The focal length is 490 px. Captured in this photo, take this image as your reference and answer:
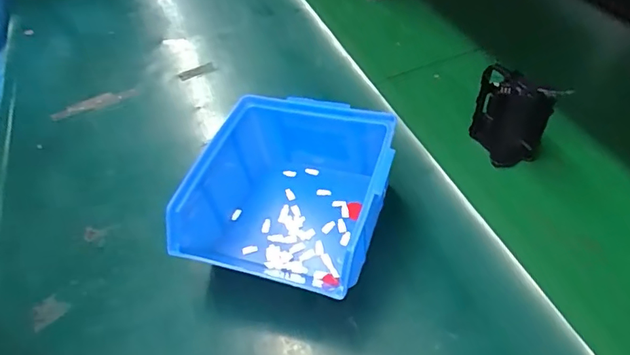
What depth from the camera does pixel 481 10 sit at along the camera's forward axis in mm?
710

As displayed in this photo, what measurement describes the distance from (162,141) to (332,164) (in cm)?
17.1

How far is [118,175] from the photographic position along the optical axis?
1.397ft

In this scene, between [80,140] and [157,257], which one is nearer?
[157,257]

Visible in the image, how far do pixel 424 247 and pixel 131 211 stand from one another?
0.765 ft

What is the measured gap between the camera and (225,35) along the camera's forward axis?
1.843ft

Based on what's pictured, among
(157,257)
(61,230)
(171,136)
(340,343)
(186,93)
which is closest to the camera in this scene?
(340,343)

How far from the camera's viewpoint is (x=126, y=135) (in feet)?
1.54

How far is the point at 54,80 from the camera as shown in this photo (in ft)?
1.81

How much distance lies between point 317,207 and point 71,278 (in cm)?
18.8

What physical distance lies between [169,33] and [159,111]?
157 mm

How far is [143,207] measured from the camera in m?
0.40

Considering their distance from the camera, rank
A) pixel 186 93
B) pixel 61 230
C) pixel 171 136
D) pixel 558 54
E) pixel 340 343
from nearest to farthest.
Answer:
pixel 340 343 → pixel 61 230 → pixel 171 136 → pixel 186 93 → pixel 558 54

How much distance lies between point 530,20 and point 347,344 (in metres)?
0.58

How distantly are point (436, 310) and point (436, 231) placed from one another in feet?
0.20

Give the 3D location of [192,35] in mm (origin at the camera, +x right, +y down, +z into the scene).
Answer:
(-148, -172, 591)

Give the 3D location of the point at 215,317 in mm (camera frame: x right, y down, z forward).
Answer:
(-66, 93, 324)

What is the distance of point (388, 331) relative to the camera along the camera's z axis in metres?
0.30

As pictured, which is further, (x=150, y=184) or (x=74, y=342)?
(x=150, y=184)

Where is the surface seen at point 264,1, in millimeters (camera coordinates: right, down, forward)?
(-63, -218, 604)

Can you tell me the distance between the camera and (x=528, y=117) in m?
0.40

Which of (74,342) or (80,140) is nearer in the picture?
(74,342)

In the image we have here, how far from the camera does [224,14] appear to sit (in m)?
0.60
